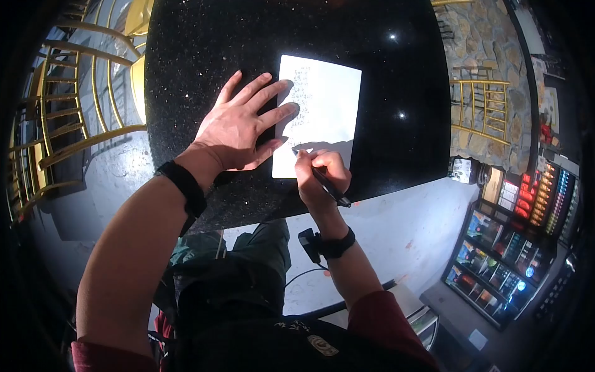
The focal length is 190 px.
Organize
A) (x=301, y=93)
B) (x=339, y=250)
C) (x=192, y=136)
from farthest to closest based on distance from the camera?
1. (x=339, y=250)
2. (x=301, y=93)
3. (x=192, y=136)

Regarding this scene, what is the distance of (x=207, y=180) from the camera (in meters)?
0.23

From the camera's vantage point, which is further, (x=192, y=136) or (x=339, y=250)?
(x=339, y=250)

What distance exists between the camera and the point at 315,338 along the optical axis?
0.19 meters

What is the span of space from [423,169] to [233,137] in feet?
1.50

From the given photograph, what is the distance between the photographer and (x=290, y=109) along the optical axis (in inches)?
11.24

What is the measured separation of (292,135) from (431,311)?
231.8cm

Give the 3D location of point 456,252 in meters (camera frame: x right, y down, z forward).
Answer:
(2.658, 1.119, 2.270)

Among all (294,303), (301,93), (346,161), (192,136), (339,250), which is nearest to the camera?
(192,136)

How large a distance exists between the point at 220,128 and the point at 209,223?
6.92 inches

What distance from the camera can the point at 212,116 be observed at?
24.9 centimetres

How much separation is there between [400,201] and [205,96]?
1706 millimetres

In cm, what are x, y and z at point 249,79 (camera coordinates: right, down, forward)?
(-7.7, -16.8, 26.5)

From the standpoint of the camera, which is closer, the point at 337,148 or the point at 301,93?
the point at 301,93

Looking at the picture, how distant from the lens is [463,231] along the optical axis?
220.6cm

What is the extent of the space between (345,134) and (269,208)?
0.19 metres

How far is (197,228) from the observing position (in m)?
0.32

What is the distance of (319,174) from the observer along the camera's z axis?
283mm

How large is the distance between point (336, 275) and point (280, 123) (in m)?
0.30

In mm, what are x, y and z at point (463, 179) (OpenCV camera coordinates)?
(1763, -70, 1481)

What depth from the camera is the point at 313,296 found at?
5.226 ft

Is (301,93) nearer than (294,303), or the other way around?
(301,93)

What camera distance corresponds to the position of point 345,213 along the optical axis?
145.8 centimetres
